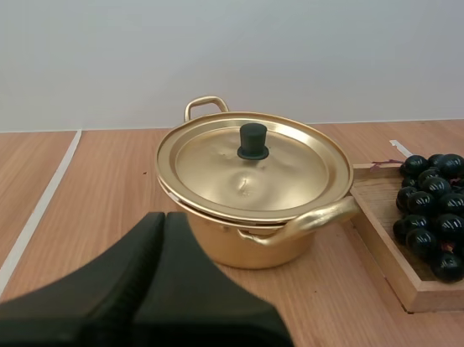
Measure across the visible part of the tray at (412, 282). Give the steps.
True size ≈ 15.9 cm
Edge pixels: (355, 164), (436, 310)
Apparent size = √((436 − 355)² + (310 − 164)²) = 167 px
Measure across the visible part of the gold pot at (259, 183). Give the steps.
True size ≈ 18.9 cm
Edge pixels: (204, 97), (305, 249)
Apparent size = √((305 − 204)² + (249 − 97)²) = 182 px
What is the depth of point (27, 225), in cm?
32.2
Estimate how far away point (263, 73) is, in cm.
46.3
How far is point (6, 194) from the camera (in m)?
0.37
